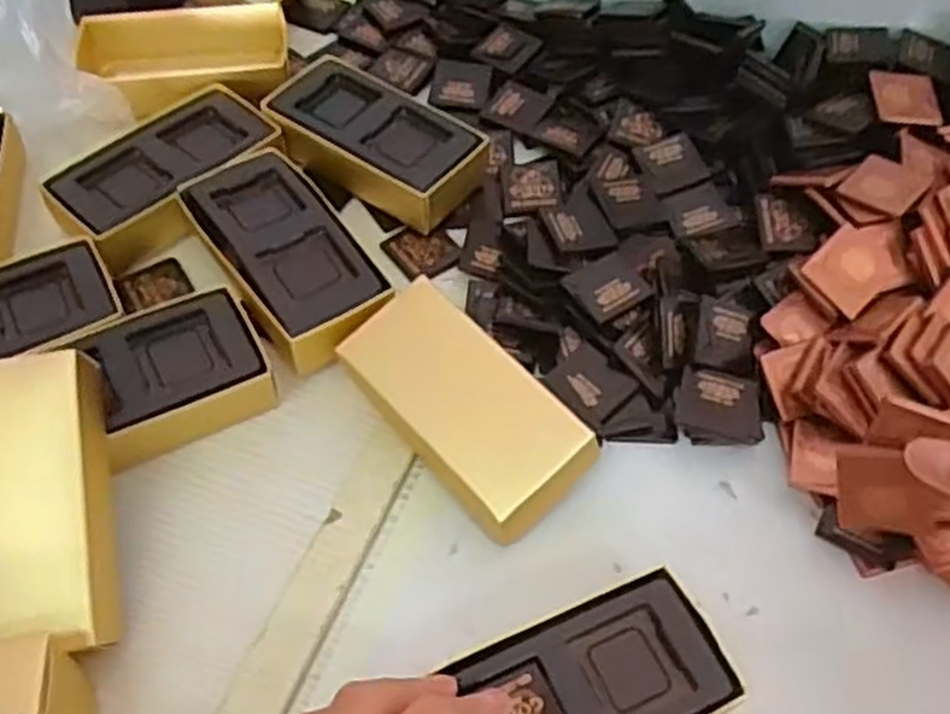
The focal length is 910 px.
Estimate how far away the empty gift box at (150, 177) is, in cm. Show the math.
Endpoints: (67, 232), (268, 117)
True size ≈ 12.0 cm
Apparent size = sqrt((268 - 67)^2 + (232 - 117)^2) = 232 px
Distance = focal length * true size / apparent size = 910 * 12.0 / 232 = 47.1 cm
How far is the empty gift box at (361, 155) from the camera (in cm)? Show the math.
Endpoints: (279, 86), (471, 193)
True size ≈ 12.0 cm
Apparent size = sqrt((471 - 279)^2 + (193 - 86)^2) = 220 px
Distance = focal length * true size / apparent size = 910 * 12.0 / 220 = 49.6 cm
